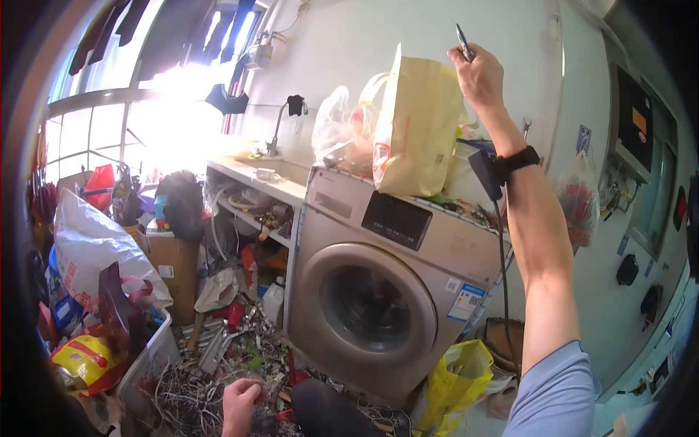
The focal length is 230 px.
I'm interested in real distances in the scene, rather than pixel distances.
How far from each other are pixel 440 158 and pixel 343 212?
0.30m

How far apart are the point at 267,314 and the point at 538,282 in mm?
1104

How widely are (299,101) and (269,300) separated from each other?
3.735ft

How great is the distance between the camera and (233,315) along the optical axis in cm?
86.8

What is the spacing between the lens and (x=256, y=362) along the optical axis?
799mm

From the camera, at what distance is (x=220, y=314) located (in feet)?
3.09

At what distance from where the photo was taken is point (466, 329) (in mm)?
550

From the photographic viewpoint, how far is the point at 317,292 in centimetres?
73.2

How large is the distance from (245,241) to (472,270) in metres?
1.23

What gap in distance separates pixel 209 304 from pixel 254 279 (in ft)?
1.18

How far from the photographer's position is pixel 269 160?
4.337 ft

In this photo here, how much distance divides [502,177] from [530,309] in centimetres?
17.5

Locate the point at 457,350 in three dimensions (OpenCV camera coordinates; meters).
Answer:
(0.360, 0.481, 0.717)

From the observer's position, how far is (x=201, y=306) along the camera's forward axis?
88.2 cm

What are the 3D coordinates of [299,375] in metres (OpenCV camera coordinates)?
(-0.286, 0.658, 0.798)

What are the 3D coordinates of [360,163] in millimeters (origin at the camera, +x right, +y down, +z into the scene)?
(-10, -194, 674)

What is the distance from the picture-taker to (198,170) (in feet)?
3.82

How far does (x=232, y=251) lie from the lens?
1353 mm
